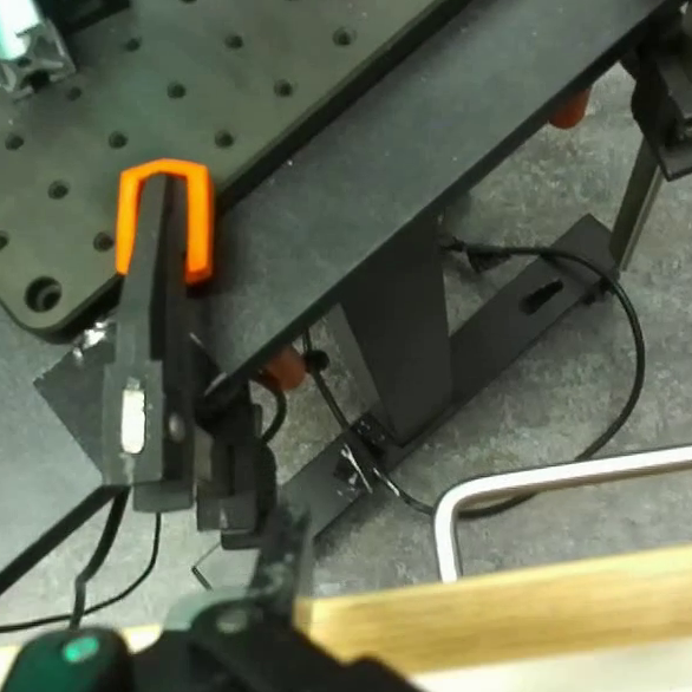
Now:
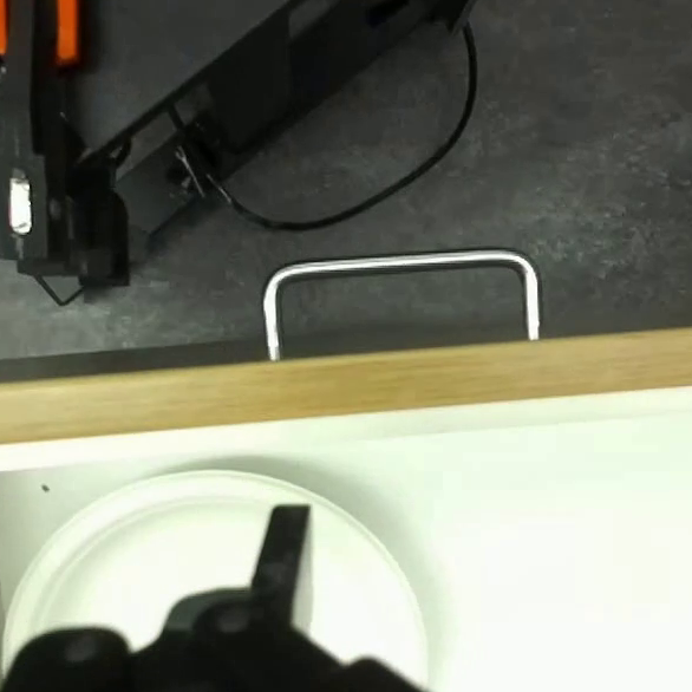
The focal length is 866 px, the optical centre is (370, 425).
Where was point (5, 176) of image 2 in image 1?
[119, 391]
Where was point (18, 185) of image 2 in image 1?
[131, 397]
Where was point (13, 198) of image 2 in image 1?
[125, 413]
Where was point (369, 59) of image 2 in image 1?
[529, 344]
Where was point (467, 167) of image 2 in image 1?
[646, 438]
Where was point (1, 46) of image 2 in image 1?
[127, 263]
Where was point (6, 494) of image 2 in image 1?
out of view
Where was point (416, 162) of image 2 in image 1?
[590, 438]
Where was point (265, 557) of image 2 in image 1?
on the gripper
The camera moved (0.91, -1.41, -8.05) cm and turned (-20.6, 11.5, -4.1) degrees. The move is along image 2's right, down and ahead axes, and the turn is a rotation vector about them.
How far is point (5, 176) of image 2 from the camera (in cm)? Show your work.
Same point in image 1: (119, 391)
Lens distortion: small
Without the rotation = (119, 391) rotated by (20.6, -11.5, 4.1) degrees = (-104, 11)
Disparity in y = 11 − 176 = -165 px
Pixels from centre = 11 − 425 = -414 px
Depth = (focal length × move down − pixels from centre × move ahead) / disparity = (866 × (-1.41) − (-414) × (-8.05)) / (-165) = (-1221.06 − 3332.7) / (-165) = -4553.76 / (-165) = 27.6 cm
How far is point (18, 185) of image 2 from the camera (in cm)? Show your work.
Same point in image 1: (131, 397)
Lens distortion: small
Without the rotation = (131, 397) rotated by (20.6, -11.5, 4.1) degrees = (-88, 21)
Disparity in y = 21 − 185 = -164 px
Pixels from centre = 21 − 425 = -404 px
Depth = (focal length × move down − pixels from centre × move ahead) / disparity = (866 × (-1.41) − (-404) × (-8.05)) / (-164) = (-1221.06 − 3252.2) / (-164) = -4473.26 / (-164) = 27.3 cm
